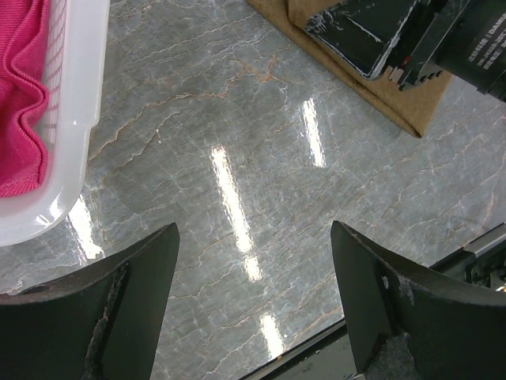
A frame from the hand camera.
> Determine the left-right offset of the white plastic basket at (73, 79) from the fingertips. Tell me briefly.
About 87 millimeters left, I think.
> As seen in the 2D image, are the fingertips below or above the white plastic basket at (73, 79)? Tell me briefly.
In the 2D image, the fingertips are below the white plastic basket at (73, 79).
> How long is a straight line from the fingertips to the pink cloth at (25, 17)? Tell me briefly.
Looks like 199 millimeters.
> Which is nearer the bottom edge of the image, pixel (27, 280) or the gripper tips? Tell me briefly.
Pixel (27, 280) is nearer the bottom of the image than the gripper tips.
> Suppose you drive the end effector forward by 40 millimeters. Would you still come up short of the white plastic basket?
yes
